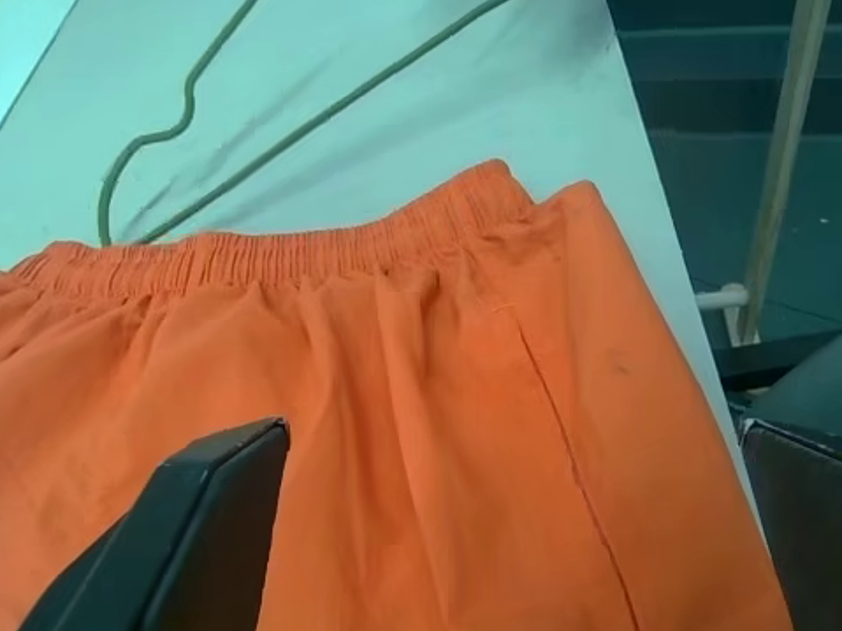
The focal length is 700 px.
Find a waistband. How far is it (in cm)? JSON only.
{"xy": [480, 199], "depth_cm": 27.2}
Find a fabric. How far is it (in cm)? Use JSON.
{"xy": [519, 591], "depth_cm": 18.5}
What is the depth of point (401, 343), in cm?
23.6
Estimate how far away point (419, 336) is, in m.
0.237
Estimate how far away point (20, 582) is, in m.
0.226
